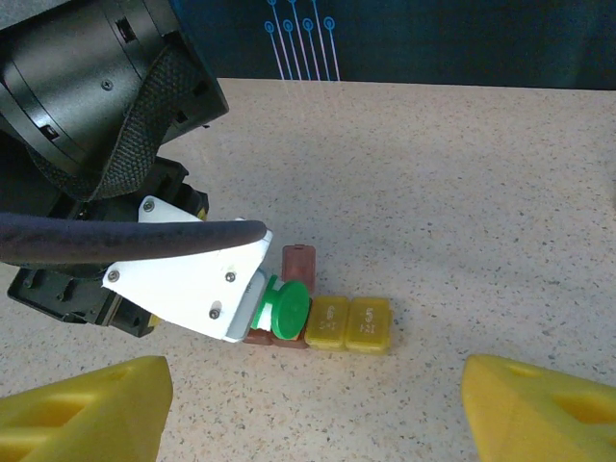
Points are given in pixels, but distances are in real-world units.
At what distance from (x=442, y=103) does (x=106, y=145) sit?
43.5cm

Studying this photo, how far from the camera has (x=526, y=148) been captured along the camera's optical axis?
384 millimetres

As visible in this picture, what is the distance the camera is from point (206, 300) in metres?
0.19

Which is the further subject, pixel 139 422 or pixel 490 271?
pixel 490 271

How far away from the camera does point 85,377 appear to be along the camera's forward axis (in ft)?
0.26

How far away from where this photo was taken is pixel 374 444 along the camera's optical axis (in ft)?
0.77

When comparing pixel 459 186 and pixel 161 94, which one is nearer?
pixel 161 94

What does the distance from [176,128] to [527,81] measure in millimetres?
458

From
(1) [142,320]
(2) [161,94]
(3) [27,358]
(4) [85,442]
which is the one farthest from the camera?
(3) [27,358]

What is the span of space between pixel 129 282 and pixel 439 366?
204mm

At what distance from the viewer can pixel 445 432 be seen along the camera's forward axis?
23.0 cm

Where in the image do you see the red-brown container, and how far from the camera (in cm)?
[299, 263], 30.0 cm

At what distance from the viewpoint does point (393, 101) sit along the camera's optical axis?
1.671ft

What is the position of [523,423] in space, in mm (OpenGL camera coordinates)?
(39, -34, -68)

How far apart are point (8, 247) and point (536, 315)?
299 mm

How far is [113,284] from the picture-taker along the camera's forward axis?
0.19 m

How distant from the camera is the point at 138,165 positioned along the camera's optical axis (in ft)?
0.51

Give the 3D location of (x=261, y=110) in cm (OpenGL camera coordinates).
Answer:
(-7.5, 19.5, -58.7)
